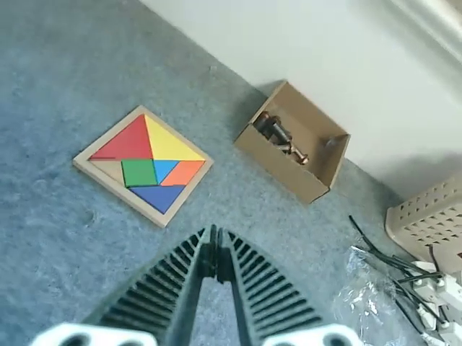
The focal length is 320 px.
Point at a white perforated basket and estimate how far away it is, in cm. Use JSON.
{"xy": [432, 220], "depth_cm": 50.2}
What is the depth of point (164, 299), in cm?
8.8
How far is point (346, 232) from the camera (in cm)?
51.0
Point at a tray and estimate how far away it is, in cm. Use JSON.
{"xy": [94, 168], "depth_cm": 35.2}
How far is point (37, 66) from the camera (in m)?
0.386
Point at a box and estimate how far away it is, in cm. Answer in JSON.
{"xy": [296, 150], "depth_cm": 52.0}
